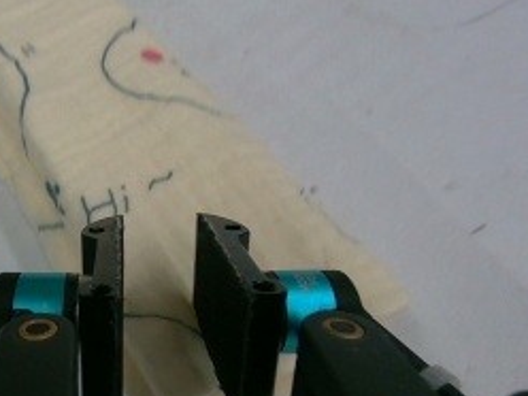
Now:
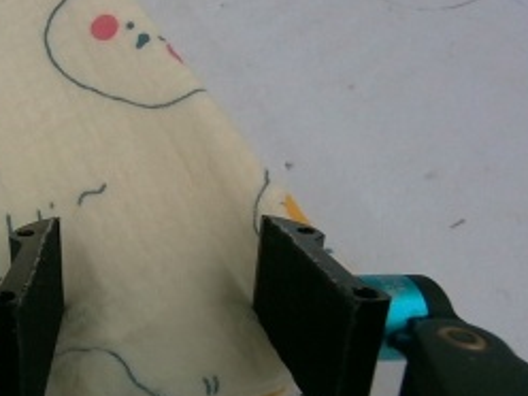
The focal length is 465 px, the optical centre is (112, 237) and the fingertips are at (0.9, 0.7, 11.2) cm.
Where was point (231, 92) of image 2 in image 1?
[257, 128]
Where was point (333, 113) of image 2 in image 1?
[353, 138]
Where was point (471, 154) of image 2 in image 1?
[490, 162]
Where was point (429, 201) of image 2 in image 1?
[449, 210]
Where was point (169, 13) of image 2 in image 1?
[199, 63]
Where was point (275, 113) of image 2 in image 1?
[300, 143]
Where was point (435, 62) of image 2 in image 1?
[450, 79]
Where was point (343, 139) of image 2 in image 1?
[364, 160]
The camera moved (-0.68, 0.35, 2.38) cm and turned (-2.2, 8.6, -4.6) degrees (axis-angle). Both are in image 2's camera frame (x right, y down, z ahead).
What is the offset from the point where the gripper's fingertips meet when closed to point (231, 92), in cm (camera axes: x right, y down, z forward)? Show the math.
In image 1: (257, 128)
Lens distortion: small
Without the rotation = (257, 128) rotated by (2.2, -8.6, 4.6) degrees = (193, 122)
Disparity in x = 193 - 231 = -38 px
Pixels from centre = 193 - 112 = 81 px
Depth = (focal length * move right - pixels from centre * move ahead) / disparity = (465 * (-0.68) - 81 * 2.38) / (-38) = (-316.2 - 192.78) / (-38) = -508.98 / (-38) = 13.4 cm
Right of the camera = (x - centre x) * depth / focal length = (231 - 112) * 13.4 / 465 = 3.4 cm
Down from the camera = (y - centre y) * depth / focal length = (92 - 237) * 13.4 / 465 = -4.2 cm
From the fingertips = (right, down, depth) - fingertips = (3.4, -4.2, 13.4) - (0.9, 0.7, 11.2) = (2.5, -4.9, 2.2) cm
Would the fingertips close on that exact spot? no
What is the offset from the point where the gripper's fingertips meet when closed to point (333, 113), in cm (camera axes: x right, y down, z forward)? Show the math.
In image 1: (353, 138)
Lens distortion: small
Without the rotation = (353, 138) rotated by (2.2, -8.6, 4.6) degrees = (279, 142)
Disparity in x = 279 - 333 = -54 px
Pixels from centre = 279 - 112 = 167 px
Depth = (focal length * move right - pixels from centre * move ahead) / disparity = (465 * (-0.68) - 167 * 2.38) / (-54) = (-316.2 - 397.46) / (-54) = -713.66 / (-54) = 13.2 cm
Right of the camera = (x - centre x) * depth / focal length = (333 - 112) * 13.2 / 465 = 6.3 cm
Down from the camera = (y - centre y) * depth / focal length = (113 - 237) * 13.2 / 465 = -3.5 cm
From the fingertips = (right, down, depth) - fingertips = (6.3, -3.5, 13.2) - (0.9, 0.7, 11.2) = (5.4, -4.2, 2.0) cm
Would the fingertips close on that exact spot? no
